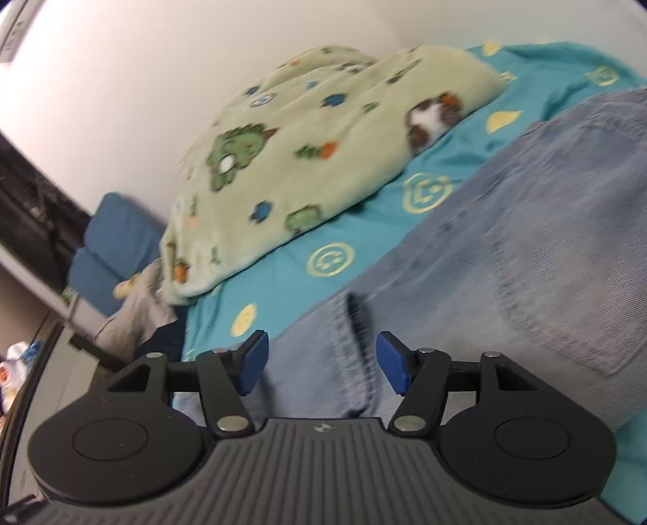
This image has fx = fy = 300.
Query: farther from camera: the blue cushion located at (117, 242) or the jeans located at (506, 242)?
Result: The blue cushion.
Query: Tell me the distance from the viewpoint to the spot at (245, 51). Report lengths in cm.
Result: Approximately 87.0 centimetres.
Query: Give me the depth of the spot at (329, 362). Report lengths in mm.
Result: Approximately 256 millimetres.
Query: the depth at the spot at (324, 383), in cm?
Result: Approximately 25.1 centimetres.
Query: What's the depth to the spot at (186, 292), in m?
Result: Approximately 0.688 metres.
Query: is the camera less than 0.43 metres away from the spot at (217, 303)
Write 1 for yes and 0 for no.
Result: 0
